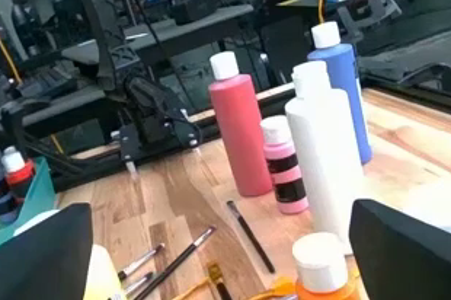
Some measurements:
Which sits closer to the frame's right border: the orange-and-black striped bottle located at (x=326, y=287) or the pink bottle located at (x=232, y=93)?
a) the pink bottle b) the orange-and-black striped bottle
b
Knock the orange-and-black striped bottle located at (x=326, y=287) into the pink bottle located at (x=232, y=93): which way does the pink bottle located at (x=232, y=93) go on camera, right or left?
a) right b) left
b
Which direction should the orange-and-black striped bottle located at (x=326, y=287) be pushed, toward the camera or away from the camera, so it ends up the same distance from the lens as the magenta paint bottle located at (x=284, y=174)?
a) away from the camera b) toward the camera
a
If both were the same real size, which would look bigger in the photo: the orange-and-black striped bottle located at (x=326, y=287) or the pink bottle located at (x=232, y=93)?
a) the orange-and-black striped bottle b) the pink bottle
a
